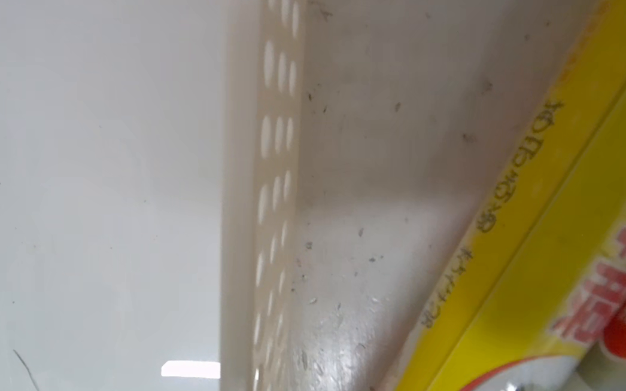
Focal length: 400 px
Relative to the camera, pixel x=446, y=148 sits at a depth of 6.0 in.
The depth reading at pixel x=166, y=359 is 6.4 in.
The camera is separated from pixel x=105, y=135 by 5.9 in.
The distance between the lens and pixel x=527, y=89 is 5.9 in.
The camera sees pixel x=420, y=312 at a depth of 6.3 in.
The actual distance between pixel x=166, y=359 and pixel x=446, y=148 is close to 5.3 in.
